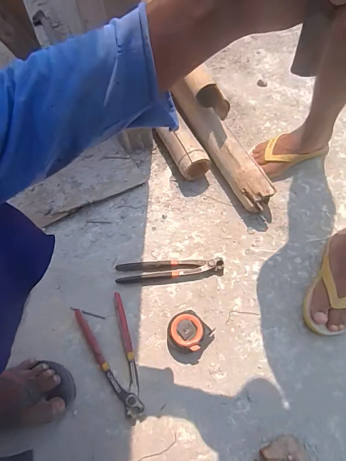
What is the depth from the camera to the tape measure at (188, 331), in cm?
60.2
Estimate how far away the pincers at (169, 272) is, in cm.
68.7
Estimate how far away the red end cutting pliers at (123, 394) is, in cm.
59.4
